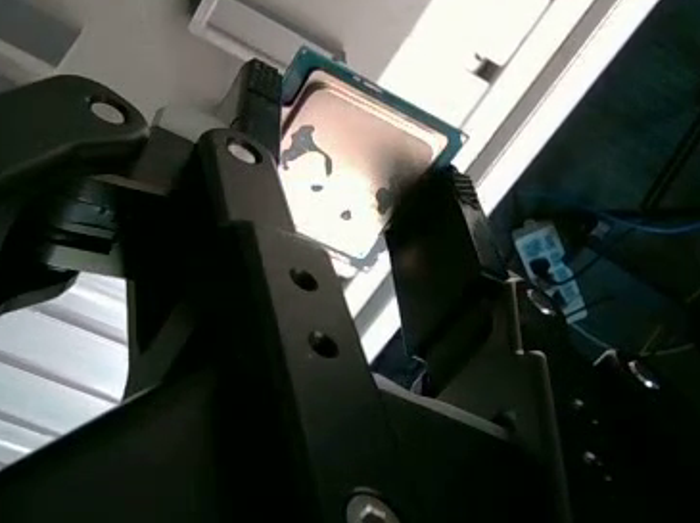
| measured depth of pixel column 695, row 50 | 1.18 m. |
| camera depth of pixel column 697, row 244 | 1.38 m. |
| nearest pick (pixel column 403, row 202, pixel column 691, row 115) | Pixel column 403, row 202. |
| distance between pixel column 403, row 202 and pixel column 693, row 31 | 1.19 m. |
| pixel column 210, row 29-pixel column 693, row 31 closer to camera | Pixel column 210, row 29. |
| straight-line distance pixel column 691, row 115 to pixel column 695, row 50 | 0.11 m. |
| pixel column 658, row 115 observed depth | 1.24 m. |
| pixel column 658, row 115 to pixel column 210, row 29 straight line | 1.13 m. |
